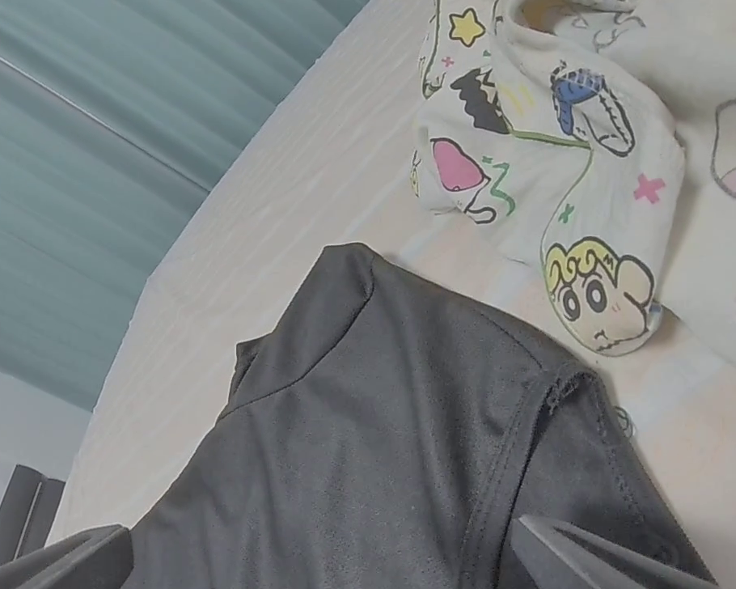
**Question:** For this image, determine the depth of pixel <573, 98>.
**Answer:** ~11.6 cm

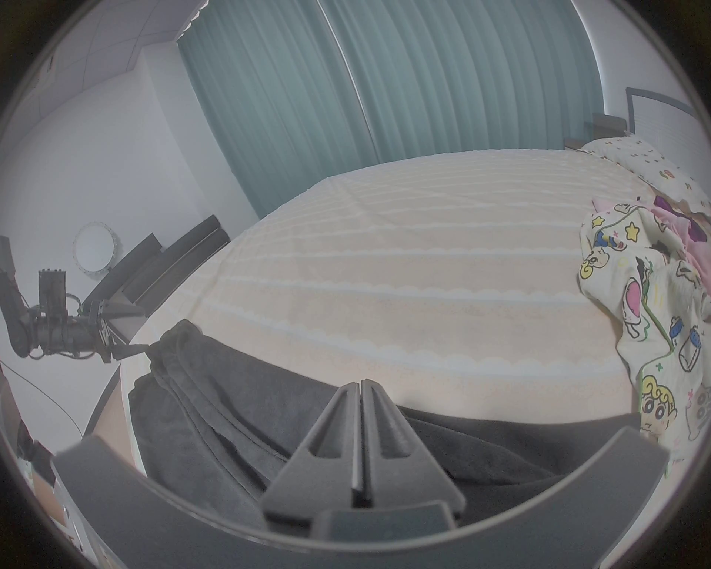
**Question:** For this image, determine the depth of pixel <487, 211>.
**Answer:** ~28.2 cm

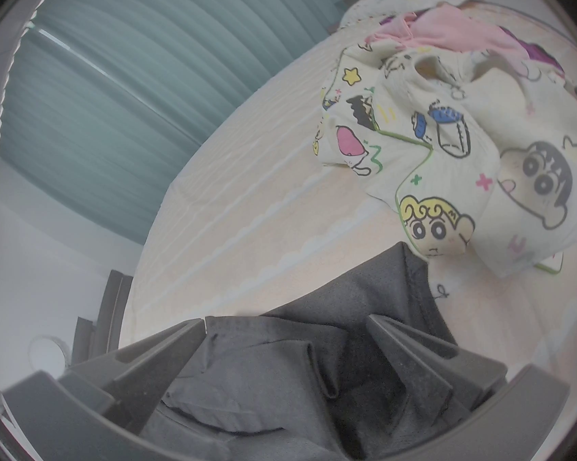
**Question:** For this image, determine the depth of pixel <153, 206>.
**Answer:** ~163.4 cm

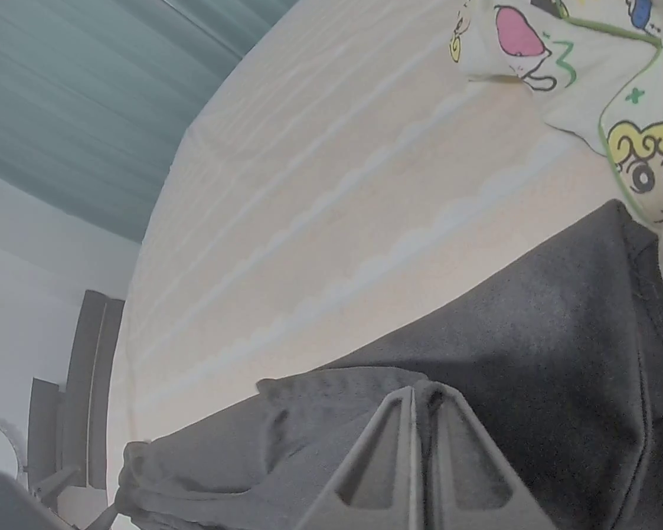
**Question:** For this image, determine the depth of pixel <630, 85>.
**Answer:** ~6.4 cm

